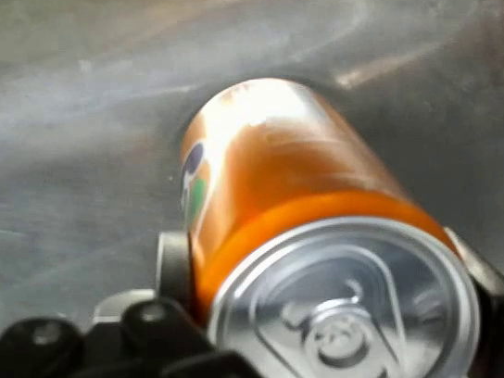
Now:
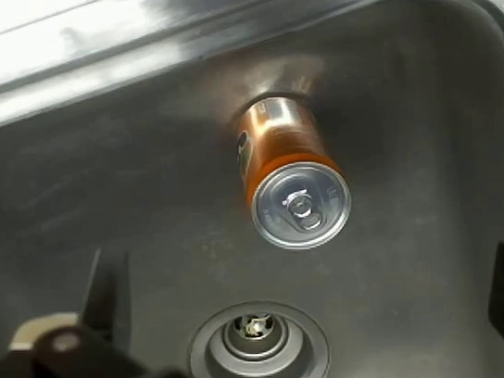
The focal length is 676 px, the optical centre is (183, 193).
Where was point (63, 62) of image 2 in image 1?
out of view
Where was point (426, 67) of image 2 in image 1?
out of view
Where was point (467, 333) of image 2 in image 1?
out of view
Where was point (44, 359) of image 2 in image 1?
on the gripper
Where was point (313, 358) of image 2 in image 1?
out of view
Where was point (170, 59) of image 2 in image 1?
out of view
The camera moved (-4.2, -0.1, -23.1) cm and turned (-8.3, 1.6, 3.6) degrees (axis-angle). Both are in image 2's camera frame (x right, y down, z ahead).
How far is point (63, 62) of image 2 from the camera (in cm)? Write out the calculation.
Same point in image 1: out of view, so can't triangulate
Depth ~ 30.1 cm
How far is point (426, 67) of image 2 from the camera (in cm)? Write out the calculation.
Same point in image 1: out of view, so can't triangulate
Depth ~ 42.0 cm
